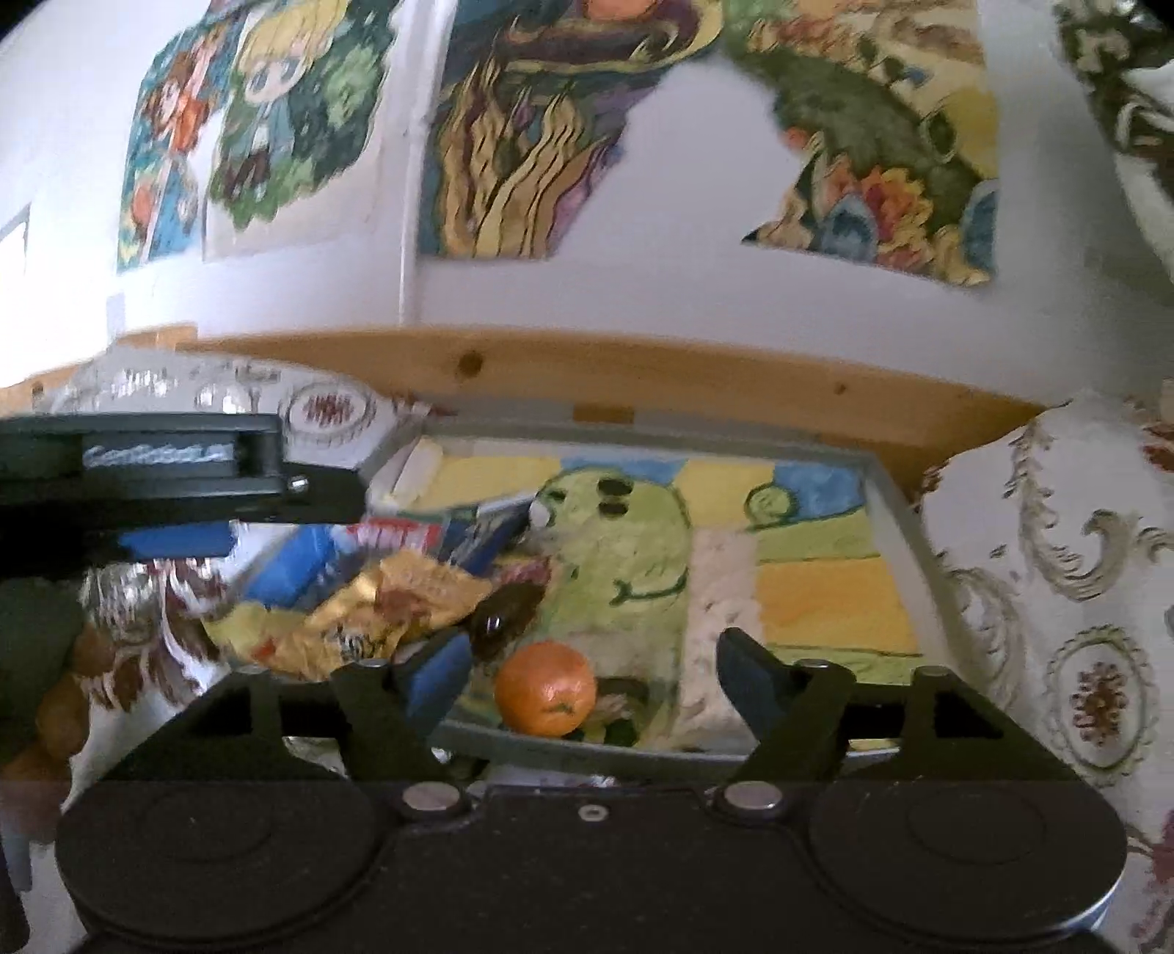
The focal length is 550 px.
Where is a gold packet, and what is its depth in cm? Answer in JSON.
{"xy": [381, 610], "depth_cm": 24.3}
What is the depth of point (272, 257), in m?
0.48
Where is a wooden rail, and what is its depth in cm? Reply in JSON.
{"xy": [588, 375], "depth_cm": 40.6}
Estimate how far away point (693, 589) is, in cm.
25.9
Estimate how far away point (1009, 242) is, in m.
0.35
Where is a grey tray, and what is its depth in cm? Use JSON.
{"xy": [907, 529], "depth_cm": 30.0}
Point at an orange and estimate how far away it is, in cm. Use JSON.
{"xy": [546, 688], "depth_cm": 18.5}
